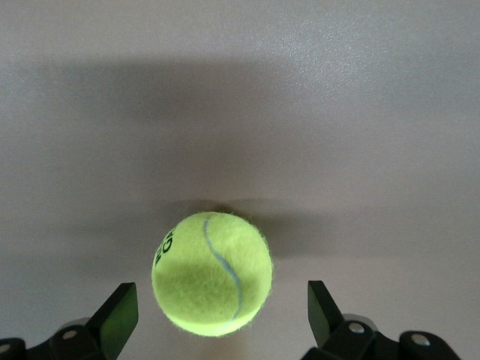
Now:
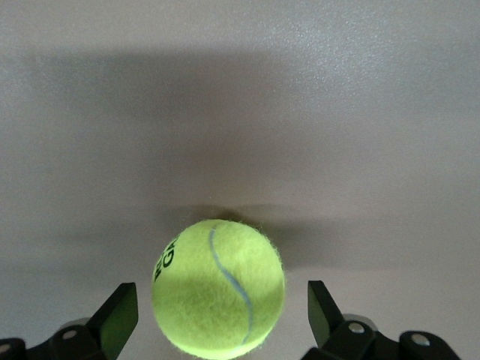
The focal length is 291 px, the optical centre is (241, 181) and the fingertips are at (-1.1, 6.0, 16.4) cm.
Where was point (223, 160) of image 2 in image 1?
[217, 159]
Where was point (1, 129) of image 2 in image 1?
[17, 131]
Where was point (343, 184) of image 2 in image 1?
[325, 179]
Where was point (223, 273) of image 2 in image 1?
[215, 256]
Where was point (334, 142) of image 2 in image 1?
[316, 142]
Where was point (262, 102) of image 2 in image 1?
[250, 106]
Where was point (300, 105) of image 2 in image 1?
[284, 109]
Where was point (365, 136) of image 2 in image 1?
[344, 136]
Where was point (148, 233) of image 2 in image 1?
[149, 225]
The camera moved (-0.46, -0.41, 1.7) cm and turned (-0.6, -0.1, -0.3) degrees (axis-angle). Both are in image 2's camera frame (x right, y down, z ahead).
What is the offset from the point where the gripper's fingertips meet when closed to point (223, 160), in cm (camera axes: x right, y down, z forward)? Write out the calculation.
In image 1: (217, 159)
Lens distortion: small
Corrected for the turn = (217, 159) rotated by (0.6, 0.1, 0.3) degrees = (218, 156)
Parallax in x = 218 - 223 = -5 px, too small to triangulate
Depth by eye ≈ 15.6 cm
Right of the camera = (x - centre x) · depth / focal length = (223 - 241) · 15.6 / 291 = -1.0 cm
Down from the camera = (y - centre y) · depth / focal length = (160 - 181) · 15.6 / 291 = -1.1 cm
Offset = (right, down, depth) - fingertips = (-1.0, -1.1, 15.6) - (-1.1, 6.0, 16.4) = (0.1, -7.1, -0.8) cm
Is that point where the fingertips would close? no
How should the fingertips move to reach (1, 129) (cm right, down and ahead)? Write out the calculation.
In image 1: (17, 131)
Lens distortion: small
Corrected for the turn = (17, 131) rotated by (0.6, 0.1, 0.3) degrees = (18, 127)
Parallax in x = 18 - 1 = 17 px
Pixels from centre = 18 - 241 = -223 px
Depth = (focal length · move right - pixels from centre · move ahead) / parallax = (291 · (-0.46) - (-223) · 1.7) / 17 = (-133.86 - (-379.1)) / 17 = 245.24 / 17 = 14.4 cm
Right of the camera ≈ -12.1 cm
Down from the camera ≈ -2.6 cm
Offset = (right, down, depth) - fingertips = (-12.1, -2.6, 14.4) - (-1.1, 6.0, 16.4) = (-11.0, -8.6, -2.0) cm
Is that point where the fingertips would close? no
